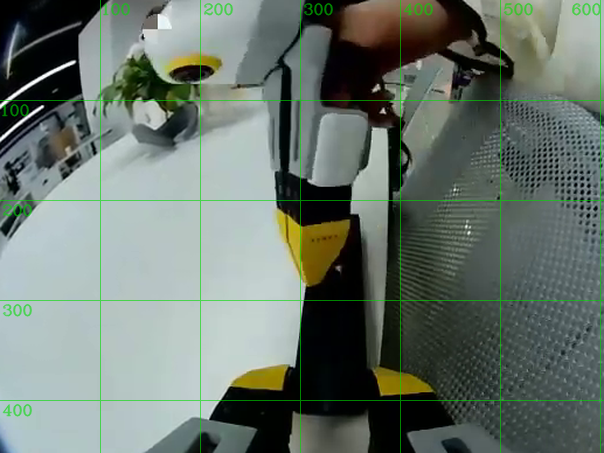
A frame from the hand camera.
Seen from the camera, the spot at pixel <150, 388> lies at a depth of 11 centimetres.
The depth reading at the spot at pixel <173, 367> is 12 centimetres.
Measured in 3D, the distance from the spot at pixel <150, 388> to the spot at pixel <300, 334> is 11 centimetres.
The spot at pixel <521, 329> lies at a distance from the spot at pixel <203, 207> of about 29 centimetres.
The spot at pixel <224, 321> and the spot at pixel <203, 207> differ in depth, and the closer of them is the spot at pixel <224, 321>.
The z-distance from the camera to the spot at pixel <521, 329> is 7 centimetres.
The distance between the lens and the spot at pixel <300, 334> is 12 centimetres.
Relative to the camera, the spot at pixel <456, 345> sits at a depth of 10 centimetres.
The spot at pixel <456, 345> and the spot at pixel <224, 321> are 14 centimetres apart.
